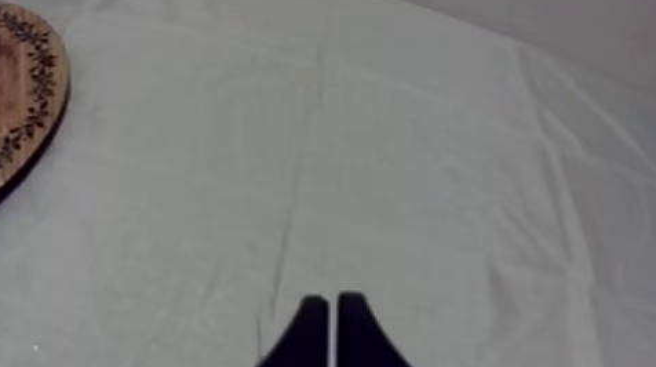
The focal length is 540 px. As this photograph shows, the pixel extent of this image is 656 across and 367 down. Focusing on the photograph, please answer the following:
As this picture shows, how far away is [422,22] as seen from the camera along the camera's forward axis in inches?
22.84

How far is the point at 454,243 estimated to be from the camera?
14.06 inches

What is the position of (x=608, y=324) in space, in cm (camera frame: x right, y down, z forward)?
(19.7, 10.0, 33.2)

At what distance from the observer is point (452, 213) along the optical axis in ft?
1.24

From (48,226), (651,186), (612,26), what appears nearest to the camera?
(48,226)

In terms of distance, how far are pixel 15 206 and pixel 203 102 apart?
0.17 m

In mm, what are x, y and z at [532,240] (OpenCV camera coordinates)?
(152, 43, 377)

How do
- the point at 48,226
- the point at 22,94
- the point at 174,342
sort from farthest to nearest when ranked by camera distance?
1. the point at 22,94
2. the point at 48,226
3. the point at 174,342

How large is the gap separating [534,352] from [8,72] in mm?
441

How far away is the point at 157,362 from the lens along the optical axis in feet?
0.84

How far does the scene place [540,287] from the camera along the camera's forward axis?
345 millimetres

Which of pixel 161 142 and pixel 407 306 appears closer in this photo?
pixel 407 306

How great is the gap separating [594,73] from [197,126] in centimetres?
49.8

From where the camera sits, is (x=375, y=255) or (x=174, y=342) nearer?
(x=174, y=342)

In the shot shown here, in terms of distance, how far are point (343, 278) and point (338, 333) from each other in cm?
22.9

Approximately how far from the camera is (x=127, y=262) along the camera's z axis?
295 mm

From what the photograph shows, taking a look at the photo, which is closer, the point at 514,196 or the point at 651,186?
the point at 514,196

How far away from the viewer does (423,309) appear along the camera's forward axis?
0.31 meters

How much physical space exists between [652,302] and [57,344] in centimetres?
41.1

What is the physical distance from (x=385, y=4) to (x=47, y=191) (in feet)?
1.39

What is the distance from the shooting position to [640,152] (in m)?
0.51

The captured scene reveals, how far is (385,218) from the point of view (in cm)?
36.0

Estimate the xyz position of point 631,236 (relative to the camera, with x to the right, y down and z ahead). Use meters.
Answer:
(0.261, 0.046, 0.407)
